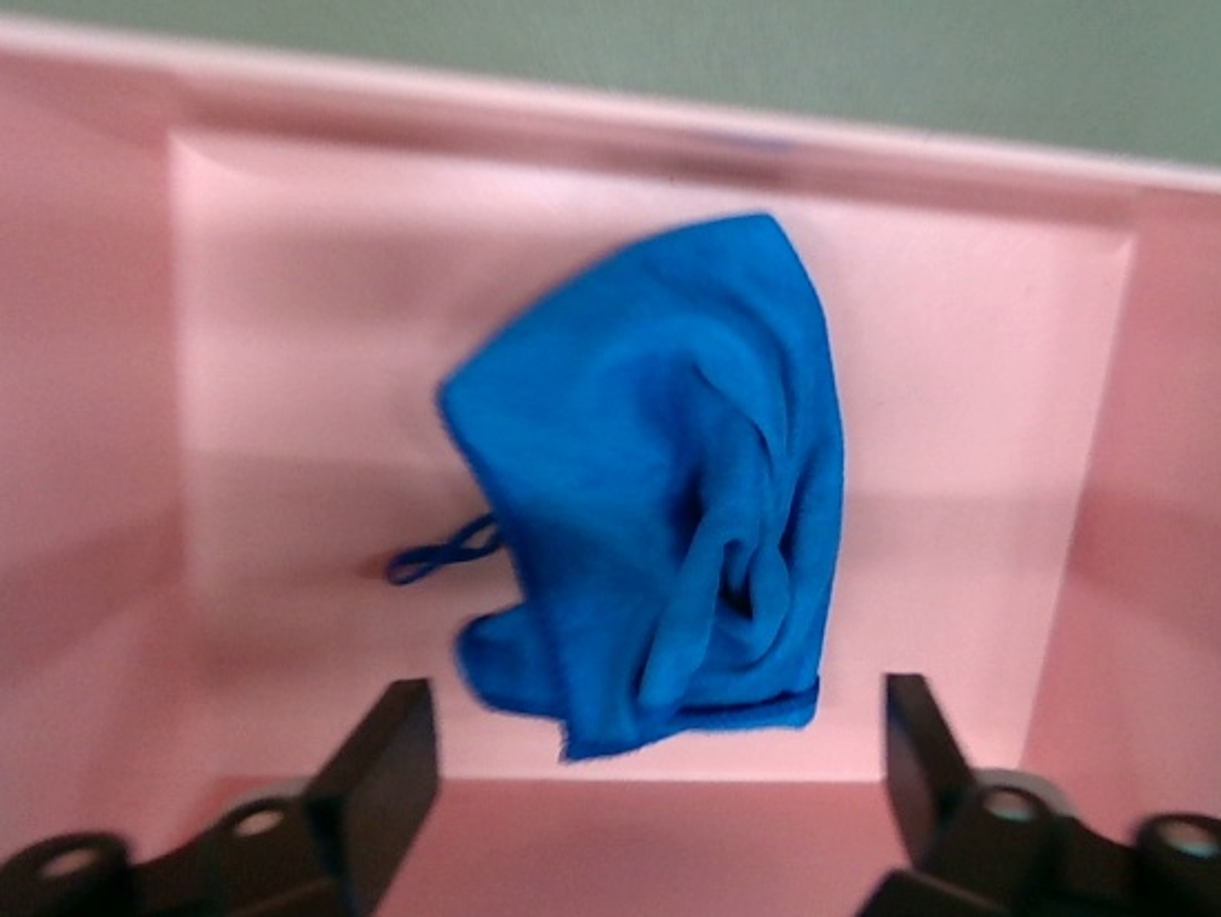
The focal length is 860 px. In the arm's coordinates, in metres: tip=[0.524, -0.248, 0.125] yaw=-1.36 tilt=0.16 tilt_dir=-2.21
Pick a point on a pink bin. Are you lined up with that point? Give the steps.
Pink bin: pixel (1126, 378)
Where the gripper would land: (641, 506)
Error right in the image: about 0.163 m
Error up in the image: about 0.032 m
Image right, in the arm's axes = (cos(yaw), sin(yaw)) = (cos(-1.36), sin(-1.36)) = (0.209, -0.978)
Image up, in the arm's axes = (-sin(yaw), cos(yaw)) = (0.978, 0.209)
Move = error right * image right + error up * image up = 0.163 * (0.209, -0.978) + 0.032 * (0.978, 0.209) = (0.065, -0.153) m
New position = tip + move = (0.524, -0.248) + (0.065, -0.153) = (0.589, -0.401) m
Length of the move = sqrt(0.065^2 + (-0.153)^2) = 0.166 m
Lined up (within 0.02 m)? 0.166 >= 0.02, so no
